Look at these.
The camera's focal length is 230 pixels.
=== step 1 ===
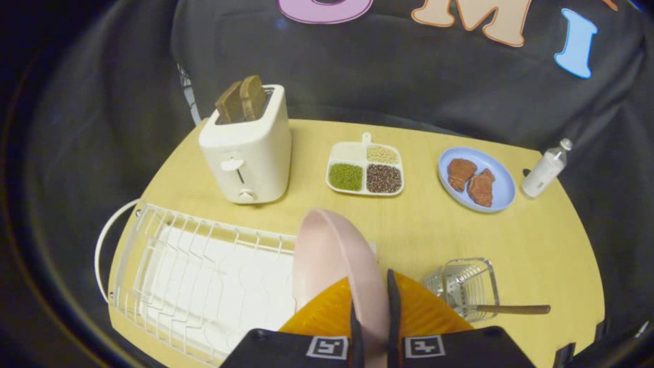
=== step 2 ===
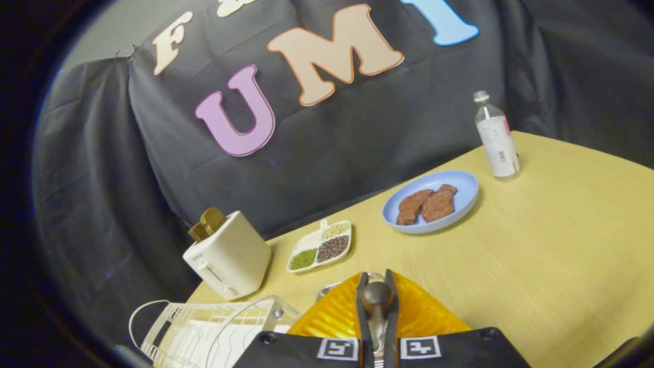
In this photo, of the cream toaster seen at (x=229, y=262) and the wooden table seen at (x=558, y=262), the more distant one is the cream toaster.
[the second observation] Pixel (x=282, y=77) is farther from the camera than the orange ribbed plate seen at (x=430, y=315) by 59.5 cm.
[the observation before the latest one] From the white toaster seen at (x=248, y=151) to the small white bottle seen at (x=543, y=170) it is 59.2 cm.
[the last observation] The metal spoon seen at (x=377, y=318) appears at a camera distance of 8.9 cm.
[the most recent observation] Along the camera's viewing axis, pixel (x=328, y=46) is 61.3 cm out.
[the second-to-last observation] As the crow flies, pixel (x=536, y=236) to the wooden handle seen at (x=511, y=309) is 29.6 cm.
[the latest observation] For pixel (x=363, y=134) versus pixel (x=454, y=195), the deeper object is pixel (x=363, y=134).
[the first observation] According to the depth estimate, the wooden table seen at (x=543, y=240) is 32.4 cm from the camera.
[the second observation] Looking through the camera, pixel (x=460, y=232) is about 30.1 cm away.
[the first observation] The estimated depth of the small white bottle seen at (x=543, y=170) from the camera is 34.9 cm.
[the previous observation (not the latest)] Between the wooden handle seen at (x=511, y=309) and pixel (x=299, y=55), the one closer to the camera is the wooden handle seen at (x=511, y=309).
